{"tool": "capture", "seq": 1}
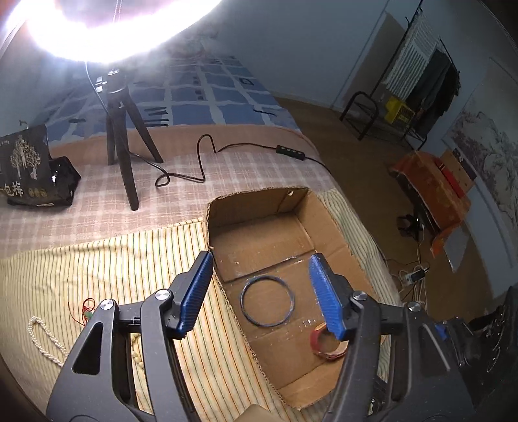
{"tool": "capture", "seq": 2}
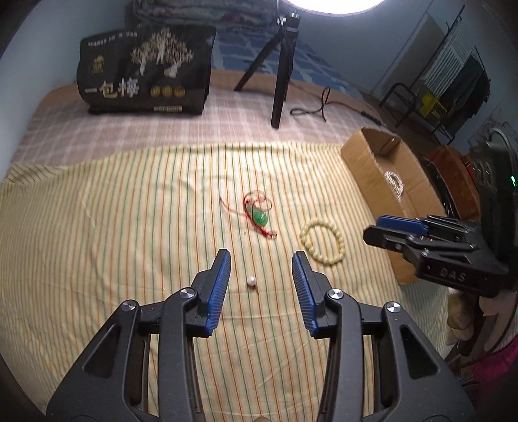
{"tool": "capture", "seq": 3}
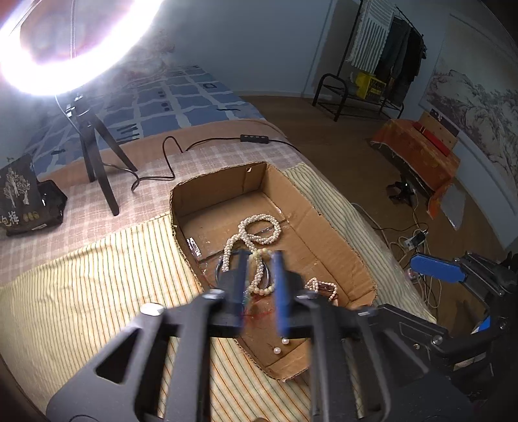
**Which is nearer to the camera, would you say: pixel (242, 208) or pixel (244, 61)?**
Pixel (242, 208).

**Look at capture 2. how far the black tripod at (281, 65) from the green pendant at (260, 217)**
About 24.3 centimetres.

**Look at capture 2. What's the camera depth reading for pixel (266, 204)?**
About 23.8 centimetres.

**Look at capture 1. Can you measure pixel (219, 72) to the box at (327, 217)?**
About 87.3 centimetres.

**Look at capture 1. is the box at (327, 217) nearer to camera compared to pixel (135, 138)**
Yes.

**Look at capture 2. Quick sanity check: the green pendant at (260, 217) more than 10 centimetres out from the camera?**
Yes.

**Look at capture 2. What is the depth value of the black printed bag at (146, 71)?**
About 20.8 centimetres.

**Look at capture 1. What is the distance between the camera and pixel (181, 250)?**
About 24.9 centimetres.

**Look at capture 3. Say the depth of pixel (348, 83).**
About 147.3 centimetres.

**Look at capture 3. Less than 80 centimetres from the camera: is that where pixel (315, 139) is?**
No.

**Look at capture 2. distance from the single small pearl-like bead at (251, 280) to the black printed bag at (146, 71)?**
About 31.1 centimetres.

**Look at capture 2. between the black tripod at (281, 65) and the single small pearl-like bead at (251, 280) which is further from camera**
The black tripod.

